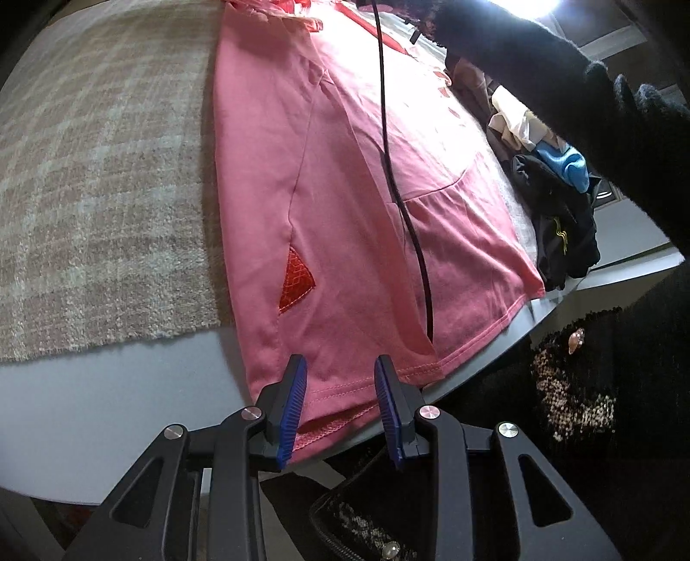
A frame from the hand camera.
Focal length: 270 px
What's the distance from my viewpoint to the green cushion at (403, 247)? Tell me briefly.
I'd need a view that shows the green cushion, and this one doesn't.
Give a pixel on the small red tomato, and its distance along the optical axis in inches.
I don't see a small red tomato.
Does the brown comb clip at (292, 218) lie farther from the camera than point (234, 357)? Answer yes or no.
There isn't a brown comb clip in this view.
